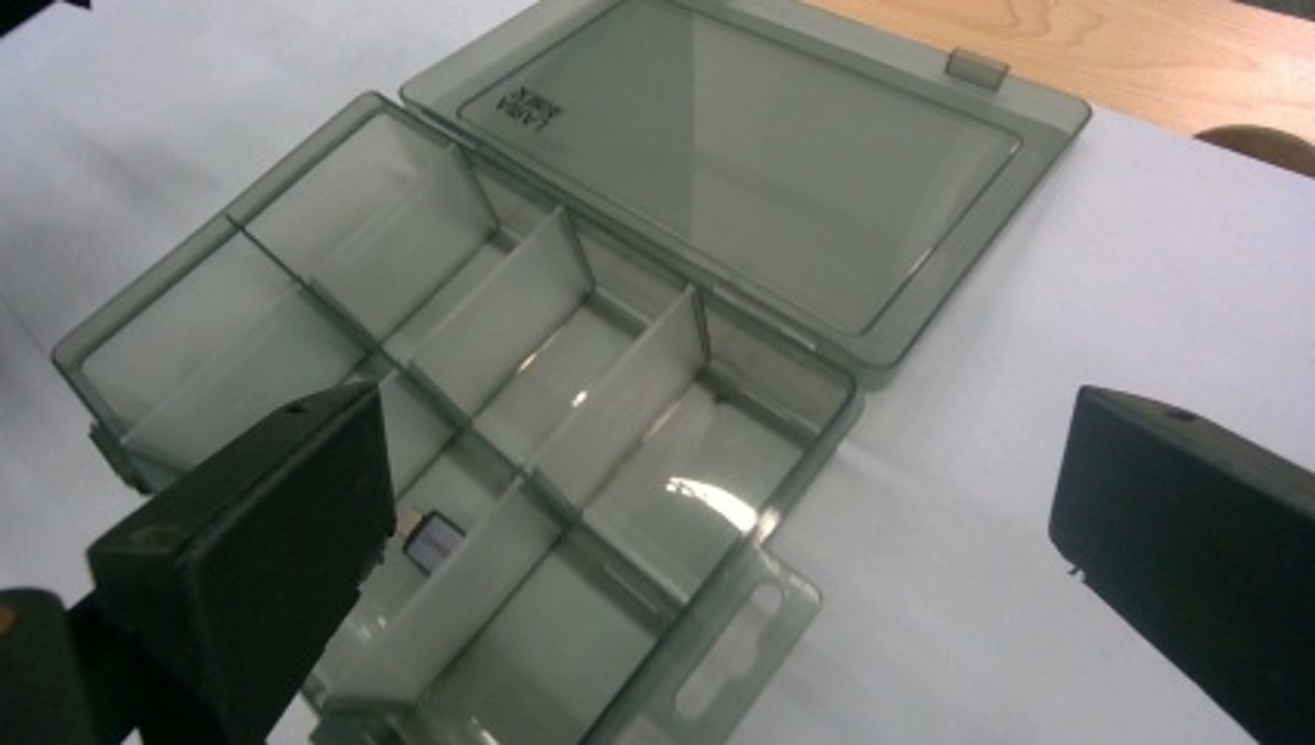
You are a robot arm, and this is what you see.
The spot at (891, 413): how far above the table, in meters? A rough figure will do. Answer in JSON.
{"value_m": 0.00}
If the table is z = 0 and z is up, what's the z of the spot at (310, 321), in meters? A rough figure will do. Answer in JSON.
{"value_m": 0.03}
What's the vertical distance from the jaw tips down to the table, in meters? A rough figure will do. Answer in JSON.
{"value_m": 0.08}
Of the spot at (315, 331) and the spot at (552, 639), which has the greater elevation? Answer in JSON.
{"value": "spot at (315, 331)"}
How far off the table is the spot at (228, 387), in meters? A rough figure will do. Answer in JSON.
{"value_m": 0.03}
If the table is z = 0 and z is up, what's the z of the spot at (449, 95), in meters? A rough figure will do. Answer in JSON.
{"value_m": 0.02}
